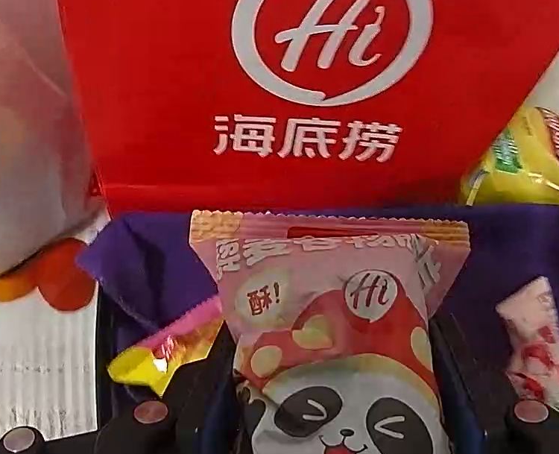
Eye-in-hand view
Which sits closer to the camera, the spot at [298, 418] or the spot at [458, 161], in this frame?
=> The spot at [298, 418].
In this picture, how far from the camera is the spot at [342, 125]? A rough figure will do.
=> 22 cm.
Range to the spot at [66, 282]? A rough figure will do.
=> 26 cm.
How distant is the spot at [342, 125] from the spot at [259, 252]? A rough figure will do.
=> 13 cm.
